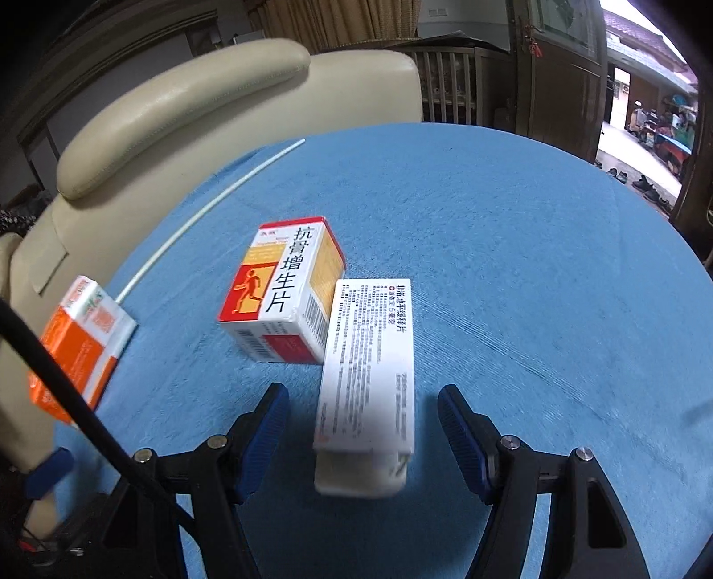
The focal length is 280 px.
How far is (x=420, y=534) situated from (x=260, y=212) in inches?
12.47

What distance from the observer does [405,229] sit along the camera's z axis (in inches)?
8.59

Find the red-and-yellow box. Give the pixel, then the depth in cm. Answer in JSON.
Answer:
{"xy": [280, 290], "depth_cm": 13.1}

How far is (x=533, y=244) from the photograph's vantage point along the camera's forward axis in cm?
18.8

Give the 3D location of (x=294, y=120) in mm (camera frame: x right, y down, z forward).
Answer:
(-134, -386, 438)

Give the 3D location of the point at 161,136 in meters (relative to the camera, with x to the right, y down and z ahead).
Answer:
(-0.316, -0.281, 0.277)

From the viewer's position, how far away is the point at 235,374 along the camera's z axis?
158mm

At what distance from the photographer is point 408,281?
0.16 m

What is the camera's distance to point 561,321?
0.472ft

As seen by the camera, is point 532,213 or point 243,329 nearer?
point 243,329

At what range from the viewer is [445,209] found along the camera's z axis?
0.23 meters

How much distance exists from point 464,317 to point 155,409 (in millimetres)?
223

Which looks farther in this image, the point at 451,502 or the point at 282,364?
the point at 282,364

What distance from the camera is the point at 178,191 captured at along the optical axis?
0.37m

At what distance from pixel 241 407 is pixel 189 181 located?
436mm

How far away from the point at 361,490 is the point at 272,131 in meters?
0.56

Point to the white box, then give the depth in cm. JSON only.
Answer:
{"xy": [367, 365], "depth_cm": 13.2}

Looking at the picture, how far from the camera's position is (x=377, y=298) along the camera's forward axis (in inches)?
6.16

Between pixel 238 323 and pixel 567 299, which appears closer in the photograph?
pixel 238 323
